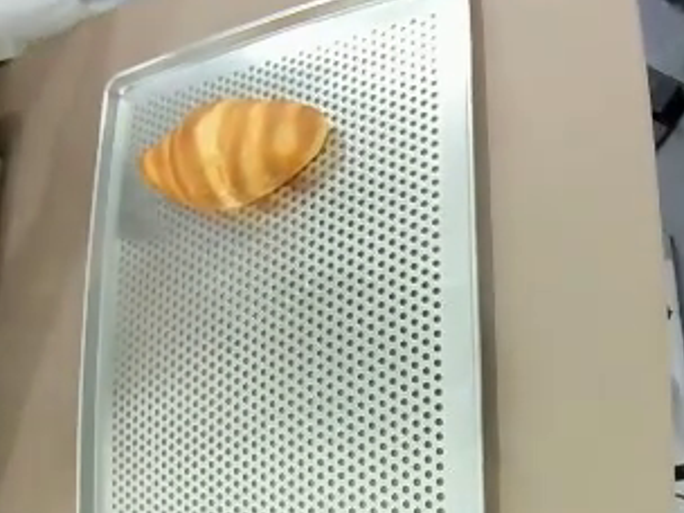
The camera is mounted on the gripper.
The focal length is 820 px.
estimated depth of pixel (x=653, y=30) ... 1.33 m
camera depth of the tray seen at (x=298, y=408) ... 0.48 m
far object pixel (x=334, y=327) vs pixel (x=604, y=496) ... pixel (x=334, y=327)
